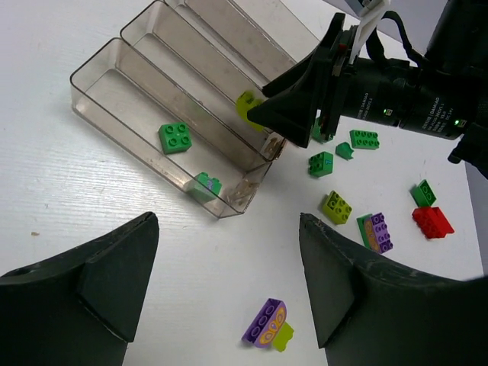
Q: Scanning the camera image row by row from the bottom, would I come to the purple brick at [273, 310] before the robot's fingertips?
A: yes
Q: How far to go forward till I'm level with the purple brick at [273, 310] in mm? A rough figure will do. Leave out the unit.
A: 35
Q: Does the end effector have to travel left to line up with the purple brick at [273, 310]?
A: no
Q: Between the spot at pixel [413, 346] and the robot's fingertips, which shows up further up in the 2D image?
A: the robot's fingertips
